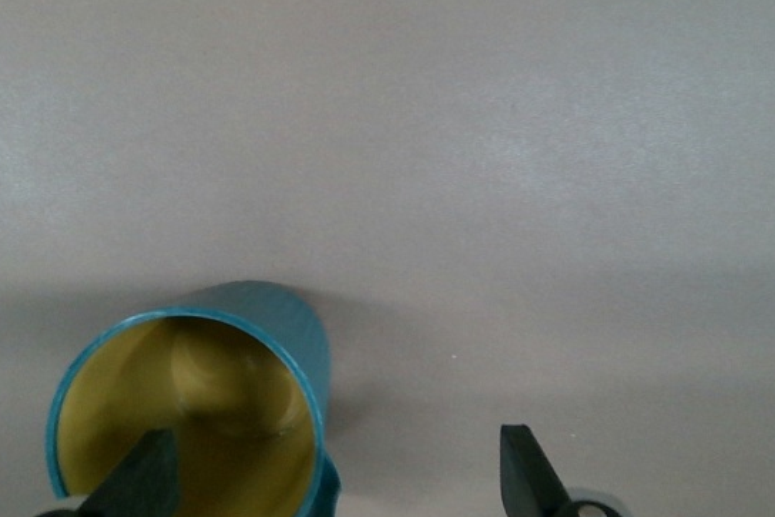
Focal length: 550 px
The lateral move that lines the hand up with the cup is 5.7 cm to the left.
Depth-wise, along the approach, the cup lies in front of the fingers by 8.6 cm.
